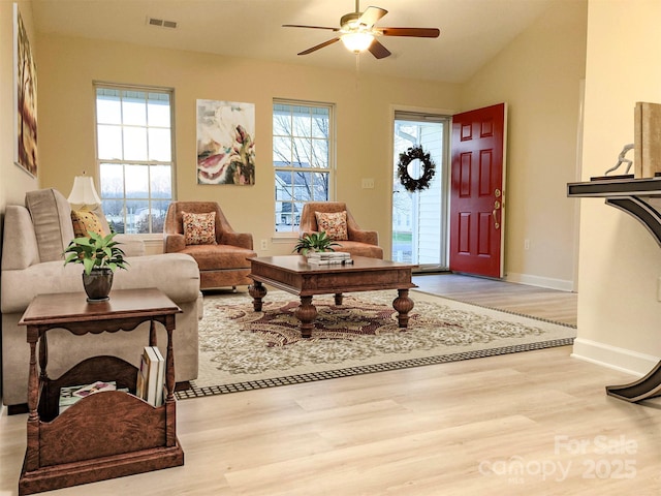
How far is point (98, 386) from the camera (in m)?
1.911
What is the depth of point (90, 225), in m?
3.381
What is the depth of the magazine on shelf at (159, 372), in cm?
186.1
